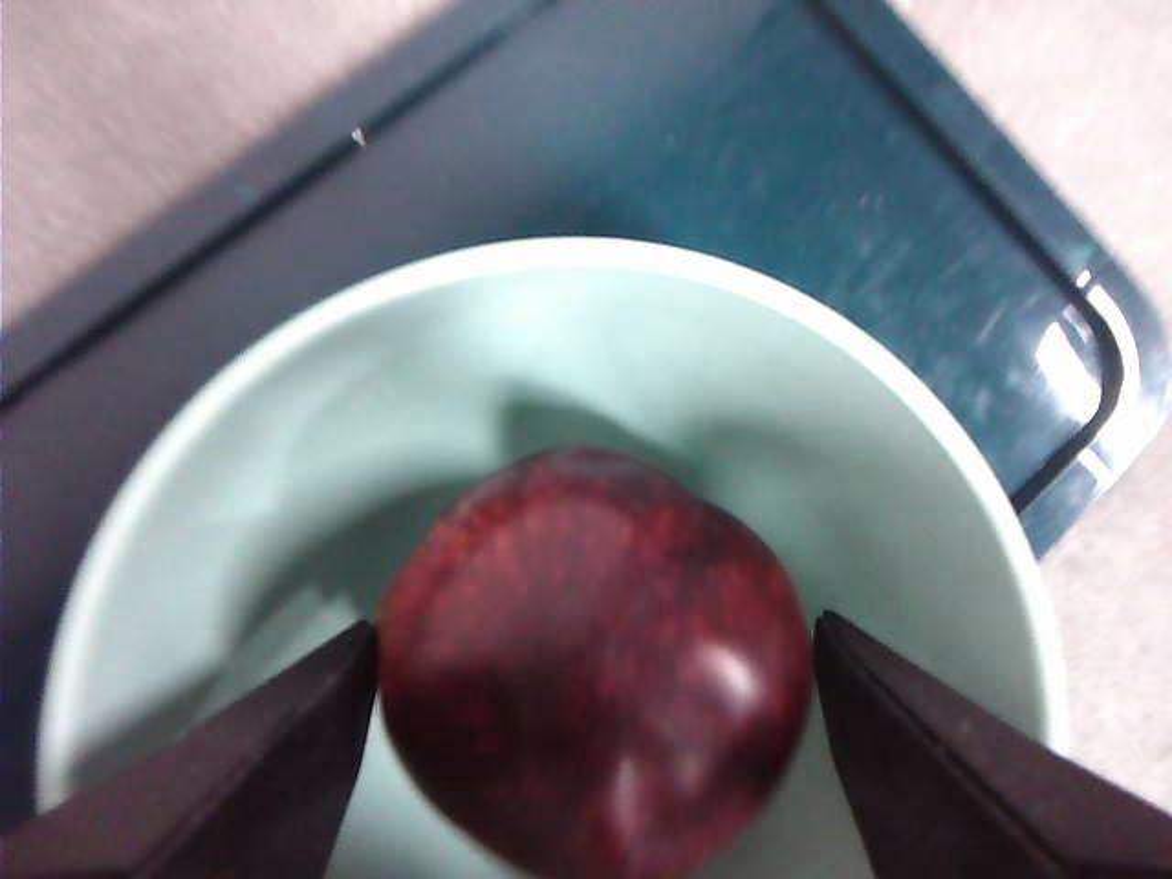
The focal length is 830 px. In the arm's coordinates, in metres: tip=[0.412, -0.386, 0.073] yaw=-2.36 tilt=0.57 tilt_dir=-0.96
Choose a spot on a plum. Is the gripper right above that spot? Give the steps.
Plum: pixel (596, 661)
Spot straight below the gripper: (606, 640)
Offset right in the picture ≈ -0.004 m
Offset up in the picture ≈ -0.001 m
Picture right, in the arm's axes = (cos(yaw), sin(yaw)) = (cos(-2.36), sin(-2.36)) = (-0.710, -0.704)
Picture up, in the arm's axes = (-sin(yaw), cos(yaw)) = (0.704, -0.710)
Move = offset right × picture right + offset up × picture up = -0.004 × (-0.710, -0.704) + (-0.001) × (0.704, -0.710) = (0.002, 0.004) m
Goal = tip + move = (0.412, -0.386) + (0.002, 0.004) = (0.414, -0.382) m
Length of the move = √(0.002² + 0.004²) = 0.004 m
Lined up (within 0.02 m)? 0.004 < 0.02, so yes
